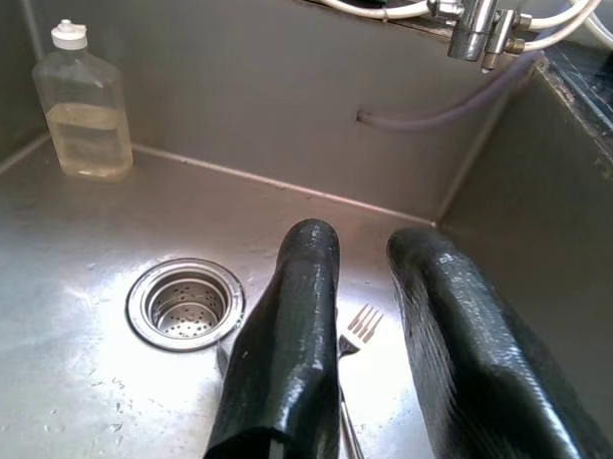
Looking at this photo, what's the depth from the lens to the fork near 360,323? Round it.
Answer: I'd say 15 in.
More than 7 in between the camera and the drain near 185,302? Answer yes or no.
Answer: yes
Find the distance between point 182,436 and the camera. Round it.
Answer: Its depth is about 12 in.
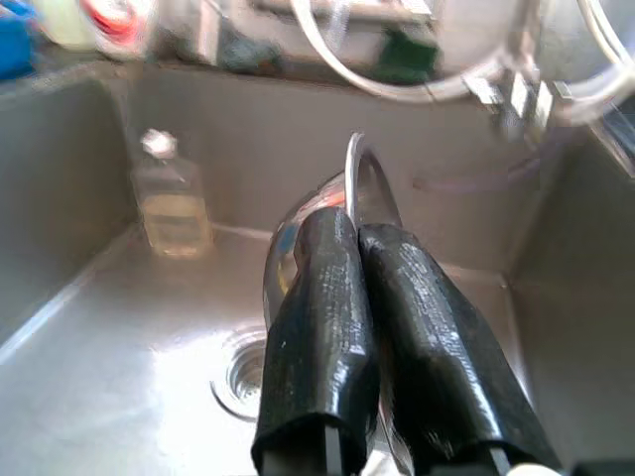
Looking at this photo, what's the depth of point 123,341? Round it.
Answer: I'd say 16 in.
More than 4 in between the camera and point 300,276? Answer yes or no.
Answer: no
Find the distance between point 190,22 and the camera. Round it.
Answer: Its depth is about 17 in.
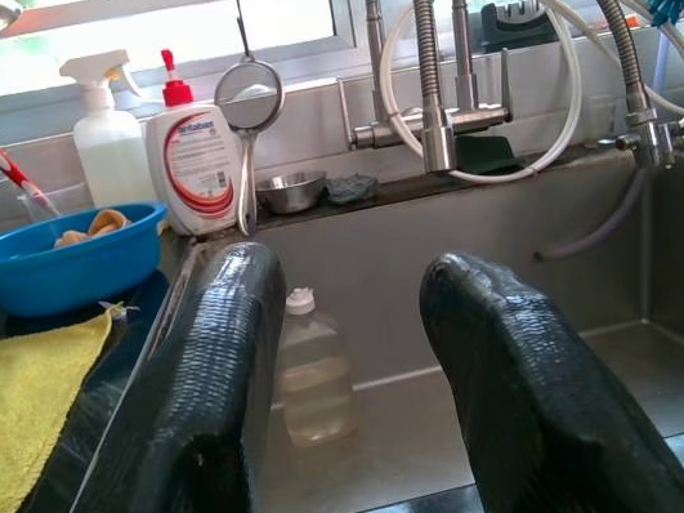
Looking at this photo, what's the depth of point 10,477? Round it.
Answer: I'd say 8 in.
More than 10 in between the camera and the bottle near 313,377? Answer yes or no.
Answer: yes
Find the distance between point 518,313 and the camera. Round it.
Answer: Its depth is about 3 in.
